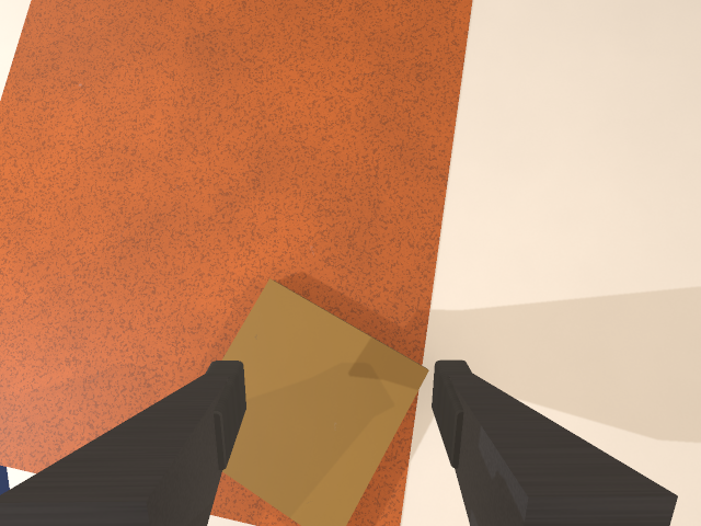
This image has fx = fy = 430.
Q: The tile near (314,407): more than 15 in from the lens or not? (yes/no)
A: no
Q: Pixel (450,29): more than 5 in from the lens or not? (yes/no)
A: yes
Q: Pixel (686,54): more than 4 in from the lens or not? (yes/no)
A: yes
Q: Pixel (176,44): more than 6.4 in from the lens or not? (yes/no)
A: yes
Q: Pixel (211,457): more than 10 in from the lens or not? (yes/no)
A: no
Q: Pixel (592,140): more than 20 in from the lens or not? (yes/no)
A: no
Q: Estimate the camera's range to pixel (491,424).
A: 4.2 in
